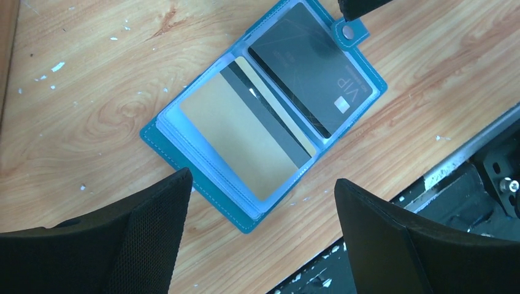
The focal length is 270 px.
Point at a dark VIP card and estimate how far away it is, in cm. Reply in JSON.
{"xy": [295, 51], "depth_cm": 18.5}
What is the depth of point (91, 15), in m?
0.168
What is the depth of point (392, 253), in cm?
8.3
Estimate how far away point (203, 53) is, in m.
0.183
